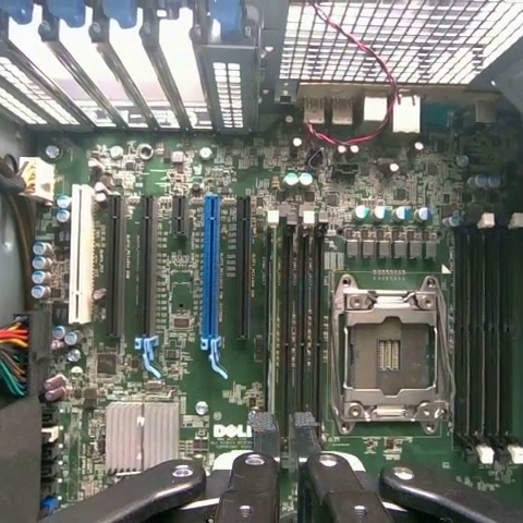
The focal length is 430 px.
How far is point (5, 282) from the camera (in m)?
0.26
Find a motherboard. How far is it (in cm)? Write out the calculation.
Location: (227, 278)
Opposite edges: (46, 309), (520, 304)
Apparent size = sqrt((520 - 46)^2 + (309 - 304)^2) = 474 px
Actual size: about 31.3 cm
Depth = focal length * actual size / apparent size = 430 * 31.3 / 474 = 28.4 cm
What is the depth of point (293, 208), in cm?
28.3
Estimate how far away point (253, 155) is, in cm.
28.4
